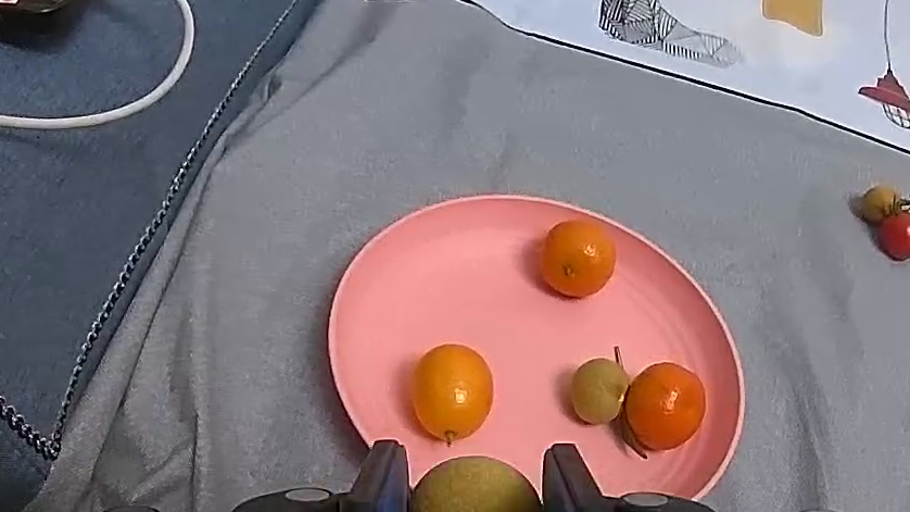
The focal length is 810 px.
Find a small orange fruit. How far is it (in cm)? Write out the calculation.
Location: (576, 248)
Opposite edges: (578, 219), (578, 297)
Size in the image = 297 - 219 = 78 px
Real size ≈ 3.9 cm
Distance from the camera = focal length × real size / size in the image = 810 × 3.9 / 78 = 40.5 cm
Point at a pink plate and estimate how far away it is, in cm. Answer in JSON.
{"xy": [449, 272], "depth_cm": 40.8}
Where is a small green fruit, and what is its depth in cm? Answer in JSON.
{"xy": [474, 508], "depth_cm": 12.8}
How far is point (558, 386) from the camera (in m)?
0.376
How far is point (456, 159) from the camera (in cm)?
47.8
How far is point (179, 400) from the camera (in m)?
0.318
